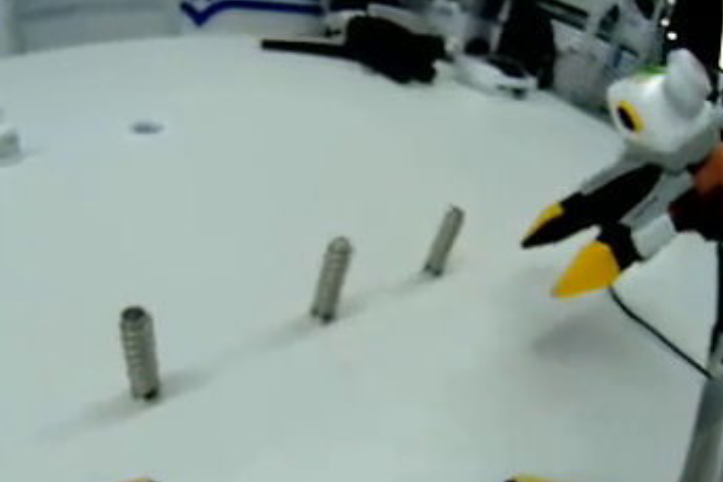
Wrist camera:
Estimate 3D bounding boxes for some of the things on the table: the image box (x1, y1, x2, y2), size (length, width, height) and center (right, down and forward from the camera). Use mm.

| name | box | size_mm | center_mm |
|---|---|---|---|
| metal spring | [119, 306, 159, 400] | [13, 12, 57] | [-101, 55, 183] |

